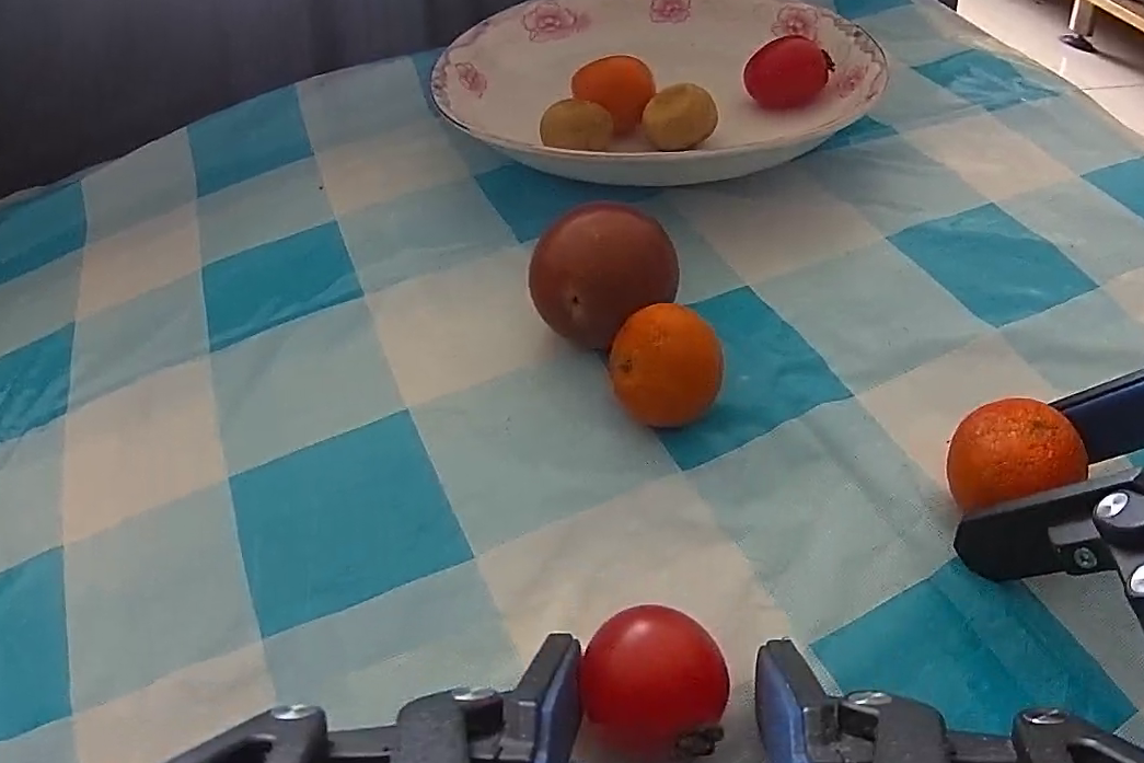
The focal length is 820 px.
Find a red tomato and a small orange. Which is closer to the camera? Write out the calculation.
Red tomato: at (653, 678), depth ≈ 13.7 cm
Small orange: at (665, 362), depth ≈ 19.9 cm
Comparison: 13.7 < 19.9
Answer: red tomato
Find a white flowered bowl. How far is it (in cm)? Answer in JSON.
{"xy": [695, 31], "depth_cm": 34.9}
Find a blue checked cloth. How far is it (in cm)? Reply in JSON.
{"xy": [233, 426], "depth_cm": 21.4}
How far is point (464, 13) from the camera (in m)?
0.35
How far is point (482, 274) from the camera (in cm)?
25.7
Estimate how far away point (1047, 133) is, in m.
0.32
